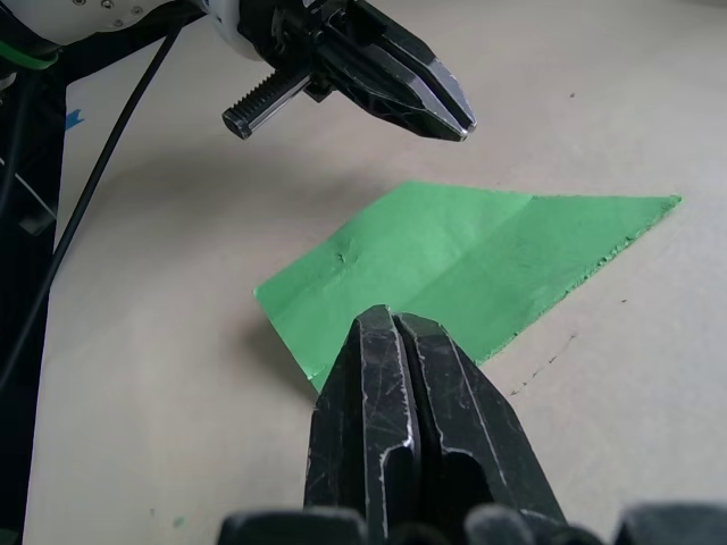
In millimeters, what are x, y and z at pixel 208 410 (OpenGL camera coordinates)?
(-60, -55, -171)

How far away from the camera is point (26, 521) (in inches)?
6.28

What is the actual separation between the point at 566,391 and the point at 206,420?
0.13 metres

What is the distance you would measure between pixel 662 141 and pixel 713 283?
0.08 metres

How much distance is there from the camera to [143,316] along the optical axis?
0.21 metres

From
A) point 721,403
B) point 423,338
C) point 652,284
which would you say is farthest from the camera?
point 652,284

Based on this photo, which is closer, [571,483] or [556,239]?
[571,483]

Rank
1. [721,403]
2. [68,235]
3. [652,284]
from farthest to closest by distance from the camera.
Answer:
[68,235]
[652,284]
[721,403]

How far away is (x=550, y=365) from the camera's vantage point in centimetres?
14.5

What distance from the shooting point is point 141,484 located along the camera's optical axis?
0.16 m

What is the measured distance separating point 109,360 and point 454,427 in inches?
7.64

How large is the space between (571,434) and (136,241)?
238 millimetres

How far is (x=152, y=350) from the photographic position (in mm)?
199

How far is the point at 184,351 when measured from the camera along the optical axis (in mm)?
194

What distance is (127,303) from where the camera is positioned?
22.3 cm

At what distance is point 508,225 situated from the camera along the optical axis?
0.19 m

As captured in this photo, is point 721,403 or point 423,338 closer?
point 423,338

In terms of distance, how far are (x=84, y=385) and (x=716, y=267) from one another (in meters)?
0.25

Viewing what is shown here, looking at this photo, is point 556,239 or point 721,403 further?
point 556,239

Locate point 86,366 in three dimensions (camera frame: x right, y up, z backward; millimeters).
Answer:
(-128, -45, -203)

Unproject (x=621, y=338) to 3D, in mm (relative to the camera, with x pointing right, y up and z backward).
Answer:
(83, -22, -142)

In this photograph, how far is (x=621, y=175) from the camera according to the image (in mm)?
184

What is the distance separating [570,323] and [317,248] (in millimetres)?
111
